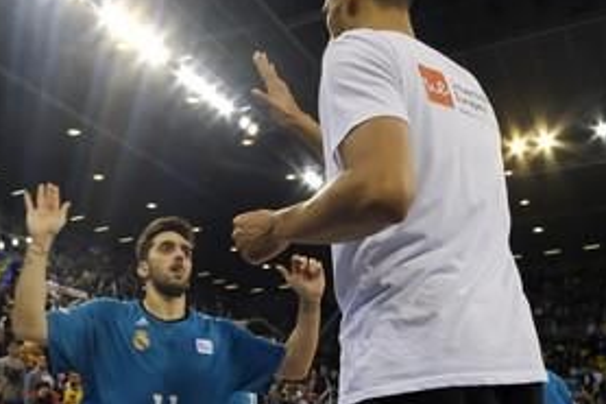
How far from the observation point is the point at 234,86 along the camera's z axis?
1555cm

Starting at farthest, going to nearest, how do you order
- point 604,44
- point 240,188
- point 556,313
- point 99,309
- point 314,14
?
point 556,313 → point 240,188 → point 604,44 → point 314,14 → point 99,309

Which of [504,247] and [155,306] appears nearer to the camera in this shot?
[504,247]

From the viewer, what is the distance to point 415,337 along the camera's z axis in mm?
1702

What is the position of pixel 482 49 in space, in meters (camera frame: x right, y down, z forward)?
(3.23, -2.75, 16.03)

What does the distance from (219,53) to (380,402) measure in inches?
535

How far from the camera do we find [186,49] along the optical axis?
46.5ft

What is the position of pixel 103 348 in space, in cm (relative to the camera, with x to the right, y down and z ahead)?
(-84, 61, 345)

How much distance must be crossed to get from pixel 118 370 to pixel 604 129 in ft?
62.6

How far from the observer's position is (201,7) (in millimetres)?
13709

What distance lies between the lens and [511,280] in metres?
1.96

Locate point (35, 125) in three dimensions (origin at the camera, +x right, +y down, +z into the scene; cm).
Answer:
(-567, -162, 1754)

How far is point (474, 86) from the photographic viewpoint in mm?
2185

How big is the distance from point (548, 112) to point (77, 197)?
11.8 m

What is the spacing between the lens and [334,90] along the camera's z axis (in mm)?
1863

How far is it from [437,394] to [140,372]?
6.48 ft

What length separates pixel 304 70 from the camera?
1584cm

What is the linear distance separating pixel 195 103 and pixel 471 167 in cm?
1416

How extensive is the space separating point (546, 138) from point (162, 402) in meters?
19.4

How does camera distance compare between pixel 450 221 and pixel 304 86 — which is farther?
pixel 304 86

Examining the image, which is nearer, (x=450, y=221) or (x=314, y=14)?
(x=450, y=221)

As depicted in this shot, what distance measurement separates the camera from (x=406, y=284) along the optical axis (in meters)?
1.78

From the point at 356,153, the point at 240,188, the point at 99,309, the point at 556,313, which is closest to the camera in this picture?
the point at 356,153
